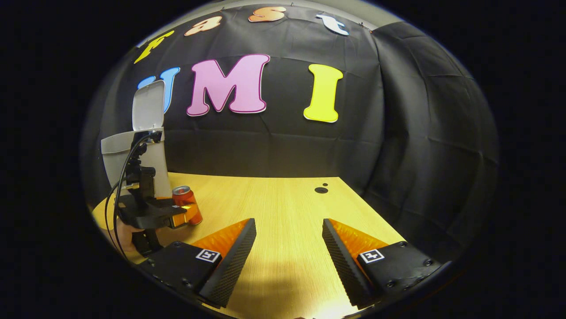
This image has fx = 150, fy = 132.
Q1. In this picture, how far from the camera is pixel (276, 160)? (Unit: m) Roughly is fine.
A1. approximately 0.65 m

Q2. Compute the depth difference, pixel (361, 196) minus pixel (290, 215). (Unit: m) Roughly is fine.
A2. approximately 0.46 m

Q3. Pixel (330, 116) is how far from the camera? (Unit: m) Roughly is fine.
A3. approximately 0.61 m

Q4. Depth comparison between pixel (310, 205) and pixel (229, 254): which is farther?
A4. pixel (310, 205)

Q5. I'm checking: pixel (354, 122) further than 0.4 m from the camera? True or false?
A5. true

